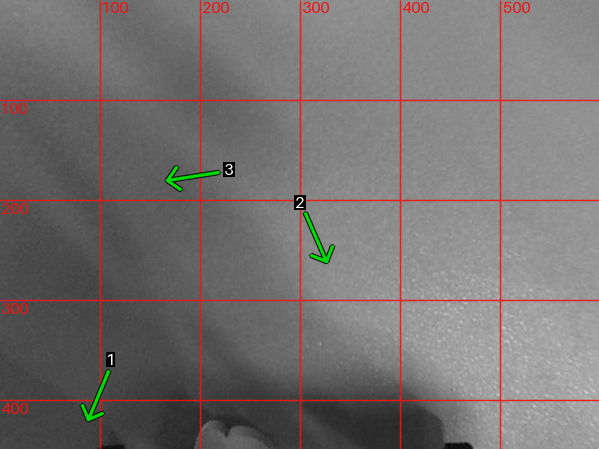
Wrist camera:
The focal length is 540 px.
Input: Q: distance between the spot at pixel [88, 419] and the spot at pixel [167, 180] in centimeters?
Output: 6.9 cm
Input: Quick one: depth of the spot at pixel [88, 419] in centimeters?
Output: 14.5 cm
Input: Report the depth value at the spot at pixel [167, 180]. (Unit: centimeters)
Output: 14.7 cm
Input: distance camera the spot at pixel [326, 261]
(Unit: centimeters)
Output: 14.7 cm
